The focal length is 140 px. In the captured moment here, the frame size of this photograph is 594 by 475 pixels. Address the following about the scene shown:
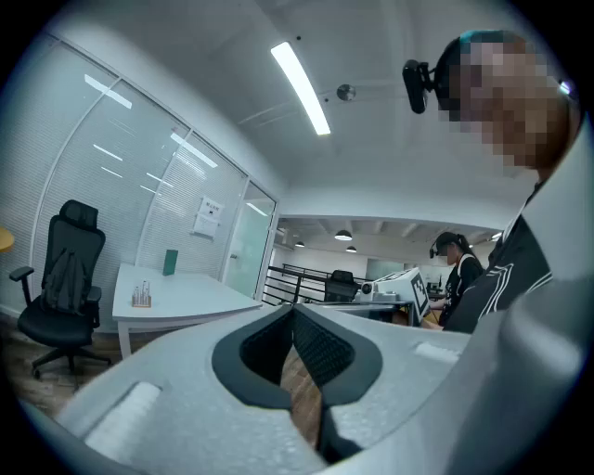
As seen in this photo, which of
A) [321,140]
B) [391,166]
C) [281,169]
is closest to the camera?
[391,166]

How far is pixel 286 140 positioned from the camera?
8.618 feet

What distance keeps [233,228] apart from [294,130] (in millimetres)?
2152

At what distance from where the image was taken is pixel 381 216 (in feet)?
6.69

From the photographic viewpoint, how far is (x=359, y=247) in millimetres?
5761

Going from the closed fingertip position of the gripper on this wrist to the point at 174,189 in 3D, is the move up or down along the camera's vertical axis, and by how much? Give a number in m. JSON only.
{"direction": "up", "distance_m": 0.550}

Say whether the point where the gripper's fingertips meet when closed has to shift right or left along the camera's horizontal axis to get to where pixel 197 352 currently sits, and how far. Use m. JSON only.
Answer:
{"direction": "left", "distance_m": 0.054}

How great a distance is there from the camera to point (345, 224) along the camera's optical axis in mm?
5556

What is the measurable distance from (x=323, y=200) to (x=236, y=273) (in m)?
2.02

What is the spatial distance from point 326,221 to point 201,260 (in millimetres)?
4487

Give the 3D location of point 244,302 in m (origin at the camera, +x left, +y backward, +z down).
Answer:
(0.408, -1.049, 0.555)

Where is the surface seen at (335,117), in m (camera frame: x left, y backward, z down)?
(-0.715, -1.970, -2.060)

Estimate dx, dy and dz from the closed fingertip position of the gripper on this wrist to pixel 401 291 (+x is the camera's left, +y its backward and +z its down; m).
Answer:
(-0.140, -0.049, 0.025)

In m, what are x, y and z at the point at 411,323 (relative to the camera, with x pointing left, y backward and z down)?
(-0.144, -0.125, 0.108)

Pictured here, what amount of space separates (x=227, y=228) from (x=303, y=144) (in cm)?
227.0

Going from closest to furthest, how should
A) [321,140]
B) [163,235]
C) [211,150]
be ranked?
[163,235]
[211,150]
[321,140]

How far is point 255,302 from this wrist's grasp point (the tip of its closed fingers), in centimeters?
119.4

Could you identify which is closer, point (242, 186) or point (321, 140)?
point (242, 186)

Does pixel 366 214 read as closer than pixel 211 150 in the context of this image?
No

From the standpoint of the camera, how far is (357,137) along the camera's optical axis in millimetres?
2281

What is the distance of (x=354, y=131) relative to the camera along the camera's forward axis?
7.093 feet

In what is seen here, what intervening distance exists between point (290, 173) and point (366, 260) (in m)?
4.53

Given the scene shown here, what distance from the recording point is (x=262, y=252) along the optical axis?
2646 millimetres

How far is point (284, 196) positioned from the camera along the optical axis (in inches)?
121.12

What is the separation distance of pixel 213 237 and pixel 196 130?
139.6 centimetres

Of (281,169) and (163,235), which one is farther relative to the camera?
(281,169)

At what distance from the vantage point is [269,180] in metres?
2.61
